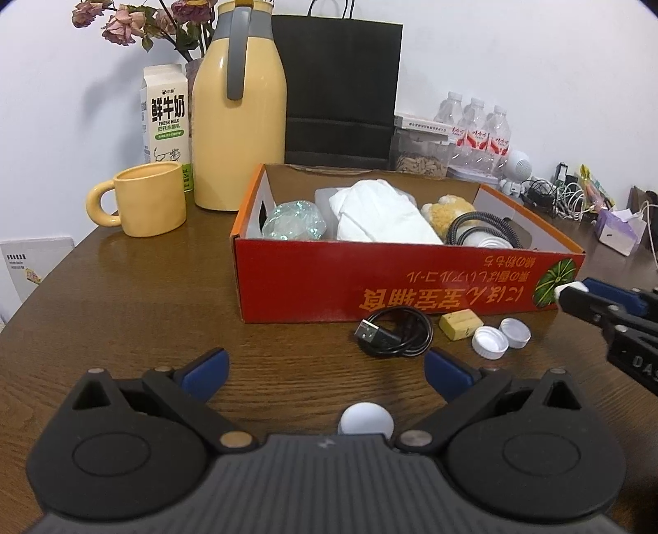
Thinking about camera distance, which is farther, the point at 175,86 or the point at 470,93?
the point at 470,93

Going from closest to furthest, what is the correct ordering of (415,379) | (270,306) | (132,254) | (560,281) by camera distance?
(415,379) < (270,306) < (560,281) < (132,254)

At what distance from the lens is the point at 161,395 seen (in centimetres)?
7.3

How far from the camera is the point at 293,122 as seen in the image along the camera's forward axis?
0.487 m

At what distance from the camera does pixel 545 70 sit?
20.21 inches

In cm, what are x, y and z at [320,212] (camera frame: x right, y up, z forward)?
(-0.6, 5.6, 27.3)

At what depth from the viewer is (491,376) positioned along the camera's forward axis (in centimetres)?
8.5

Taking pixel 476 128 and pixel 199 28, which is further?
pixel 476 128

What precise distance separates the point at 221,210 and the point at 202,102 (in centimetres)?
15.7

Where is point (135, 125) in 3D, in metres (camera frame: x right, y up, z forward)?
(-0.432, 0.335, 0.533)

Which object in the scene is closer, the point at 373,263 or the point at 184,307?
the point at 373,263

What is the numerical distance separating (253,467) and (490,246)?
11.17 inches

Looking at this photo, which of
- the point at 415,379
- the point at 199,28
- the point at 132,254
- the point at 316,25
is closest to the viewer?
the point at 415,379

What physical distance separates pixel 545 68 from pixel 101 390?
972 mm

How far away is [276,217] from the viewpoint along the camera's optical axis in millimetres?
265

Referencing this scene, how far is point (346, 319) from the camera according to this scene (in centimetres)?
22.9

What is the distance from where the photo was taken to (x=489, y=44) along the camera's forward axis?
0.493 meters

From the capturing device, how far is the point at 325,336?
0.220 m

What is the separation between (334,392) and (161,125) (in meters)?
0.472

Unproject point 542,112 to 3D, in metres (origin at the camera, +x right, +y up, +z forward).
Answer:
(0.573, 0.431, 0.581)

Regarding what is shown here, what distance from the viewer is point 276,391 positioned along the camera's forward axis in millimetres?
175

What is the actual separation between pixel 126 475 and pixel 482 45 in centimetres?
83.4
